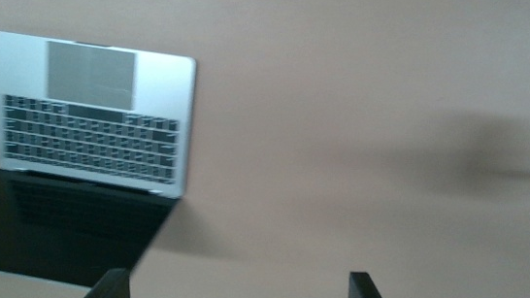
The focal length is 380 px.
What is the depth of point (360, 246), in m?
0.578
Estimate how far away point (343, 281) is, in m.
0.592
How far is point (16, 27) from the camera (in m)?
0.548
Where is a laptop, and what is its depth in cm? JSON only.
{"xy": [93, 117], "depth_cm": 56.0}
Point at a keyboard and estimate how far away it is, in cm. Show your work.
Location: (111, 142)
Edges: (3, 125), (177, 152)
Size in pixels = sqrt((177 - 3)**2 + (152 - 125)**2) = 176 px
Physical size ~ 27.6 cm
Depth = focal length * physical size / size in pixels = 380 * 27.6 / 176 = 59.6 cm
